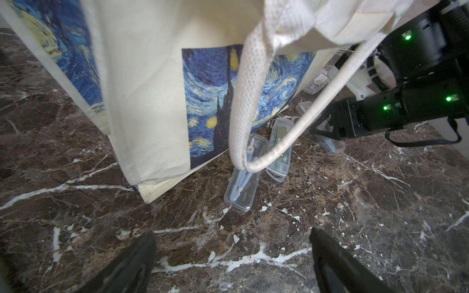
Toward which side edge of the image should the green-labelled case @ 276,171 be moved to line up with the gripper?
Left
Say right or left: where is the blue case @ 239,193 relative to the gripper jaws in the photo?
Right
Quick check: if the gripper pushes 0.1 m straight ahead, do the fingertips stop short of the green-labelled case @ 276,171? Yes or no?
Yes
